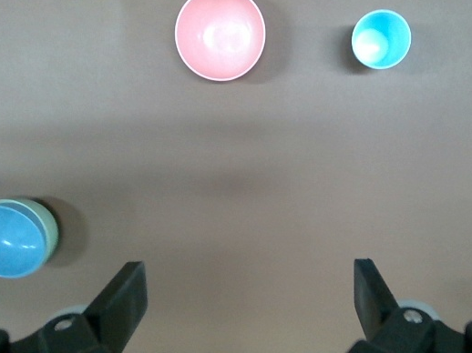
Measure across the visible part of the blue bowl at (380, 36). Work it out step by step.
Actual span ≈ 8.2 cm
Edges: (381, 10), (381, 68)
Apparent span = 68 − 10 = 58 px
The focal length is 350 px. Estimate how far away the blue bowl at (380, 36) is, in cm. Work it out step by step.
Distance from the camera = focal length × actual span / apparent span = 350 × 8.2 / 58 = 49.5 cm
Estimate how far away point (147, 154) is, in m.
0.606
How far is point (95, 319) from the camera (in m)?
0.112
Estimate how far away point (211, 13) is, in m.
0.540
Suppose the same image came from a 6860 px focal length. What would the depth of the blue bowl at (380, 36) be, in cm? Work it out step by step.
Distance from the camera = focal length × actual span / apparent span = 6860 × 8.2 / 58 = 969.9 cm
